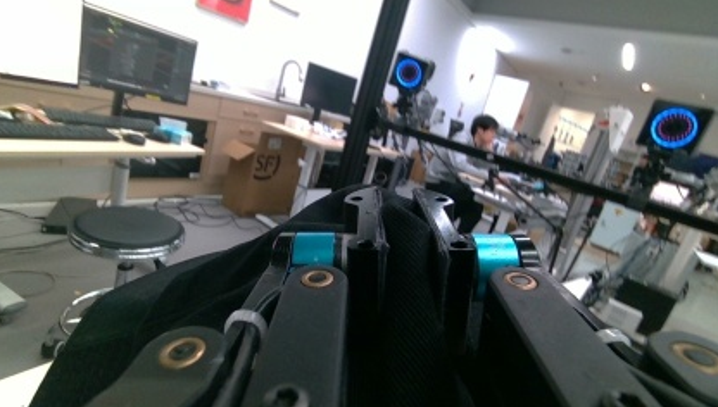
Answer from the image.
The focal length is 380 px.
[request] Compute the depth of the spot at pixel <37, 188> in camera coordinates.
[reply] 163 cm or so.
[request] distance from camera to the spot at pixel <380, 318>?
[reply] 8 cm or so.
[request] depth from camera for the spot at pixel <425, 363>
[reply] Close to 8 cm.
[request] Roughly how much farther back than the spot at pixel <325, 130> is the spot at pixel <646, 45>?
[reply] Depth difference is 162 cm.
